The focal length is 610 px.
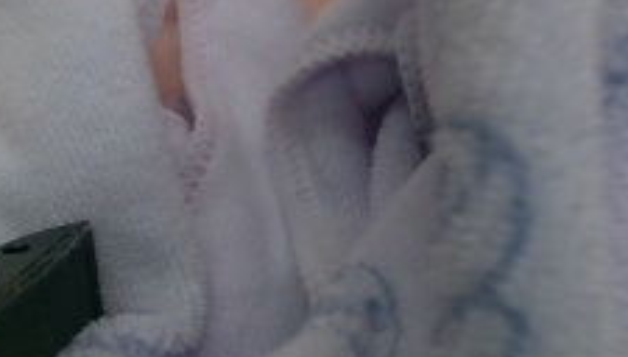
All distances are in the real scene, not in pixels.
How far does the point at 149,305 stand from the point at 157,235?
0.012 metres

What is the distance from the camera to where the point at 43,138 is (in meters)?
0.104

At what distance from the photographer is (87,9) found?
0.109 m

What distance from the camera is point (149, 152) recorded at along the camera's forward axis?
106mm

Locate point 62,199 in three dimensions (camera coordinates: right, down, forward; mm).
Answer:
(-42, 4, 103)

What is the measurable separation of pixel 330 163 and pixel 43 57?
5.3 centimetres

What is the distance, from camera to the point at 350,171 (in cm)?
10.9

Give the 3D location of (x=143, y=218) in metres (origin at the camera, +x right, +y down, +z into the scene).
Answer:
(-0.029, 0.007, 0.104)

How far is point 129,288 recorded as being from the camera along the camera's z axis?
10.2cm

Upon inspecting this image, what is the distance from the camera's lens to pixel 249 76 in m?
0.128

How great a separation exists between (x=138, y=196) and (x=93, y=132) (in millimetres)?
13

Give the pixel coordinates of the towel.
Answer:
(520, 163)

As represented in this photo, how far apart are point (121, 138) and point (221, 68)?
0.102 feet

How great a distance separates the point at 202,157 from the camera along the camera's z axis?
121mm

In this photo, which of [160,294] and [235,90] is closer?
[160,294]

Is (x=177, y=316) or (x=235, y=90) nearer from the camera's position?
(x=177, y=316)

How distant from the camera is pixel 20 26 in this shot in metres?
0.108
